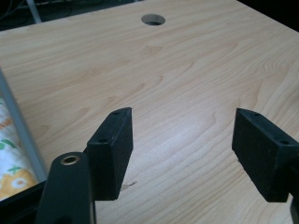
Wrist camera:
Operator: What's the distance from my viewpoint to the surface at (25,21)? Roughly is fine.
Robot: Maybe 1574 millimetres.
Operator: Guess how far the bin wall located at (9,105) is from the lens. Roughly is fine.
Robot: I'd say 147 millimetres.
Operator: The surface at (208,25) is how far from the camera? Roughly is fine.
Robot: The camera is 411 millimetres from the surface at (208,25).
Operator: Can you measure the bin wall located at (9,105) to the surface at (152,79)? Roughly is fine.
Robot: Close to 191 millimetres.
